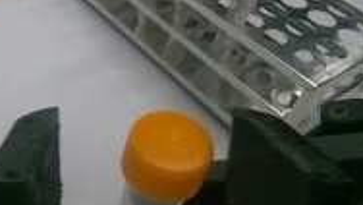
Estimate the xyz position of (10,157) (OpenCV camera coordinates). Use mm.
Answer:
(-33, 11, 77)

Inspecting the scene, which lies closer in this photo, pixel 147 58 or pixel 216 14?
pixel 216 14

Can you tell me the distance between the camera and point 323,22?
29.6 centimetres

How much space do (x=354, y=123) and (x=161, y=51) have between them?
217 millimetres

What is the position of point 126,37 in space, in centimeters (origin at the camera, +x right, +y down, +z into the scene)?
(-4.8, -5.6, 36.5)

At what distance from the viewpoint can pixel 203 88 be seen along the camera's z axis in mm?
313

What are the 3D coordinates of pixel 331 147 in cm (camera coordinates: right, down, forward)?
(4.1, 1.3, 12.7)

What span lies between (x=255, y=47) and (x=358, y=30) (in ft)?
0.253

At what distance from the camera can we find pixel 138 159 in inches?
3.77

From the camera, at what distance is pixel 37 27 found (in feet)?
1.141

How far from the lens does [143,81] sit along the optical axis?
329mm

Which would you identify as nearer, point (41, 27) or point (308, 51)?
point (308, 51)

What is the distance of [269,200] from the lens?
8.1cm

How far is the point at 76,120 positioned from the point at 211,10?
0.376 ft

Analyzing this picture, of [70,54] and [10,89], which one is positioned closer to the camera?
[10,89]

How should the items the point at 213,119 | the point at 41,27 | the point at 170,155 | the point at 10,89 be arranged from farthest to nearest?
the point at 41,27
the point at 213,119
the point at 10,89
the point at 170,155

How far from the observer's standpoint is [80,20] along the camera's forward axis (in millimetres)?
368

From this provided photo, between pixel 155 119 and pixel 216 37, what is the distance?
19.5cm

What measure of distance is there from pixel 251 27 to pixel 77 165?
13.7 cm

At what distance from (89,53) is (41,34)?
0.151 ft

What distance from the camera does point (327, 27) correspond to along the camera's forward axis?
0.291 meters

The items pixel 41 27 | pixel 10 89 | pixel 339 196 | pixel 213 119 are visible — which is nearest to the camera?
pixel 339 196

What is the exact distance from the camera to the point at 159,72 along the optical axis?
13.40 inches
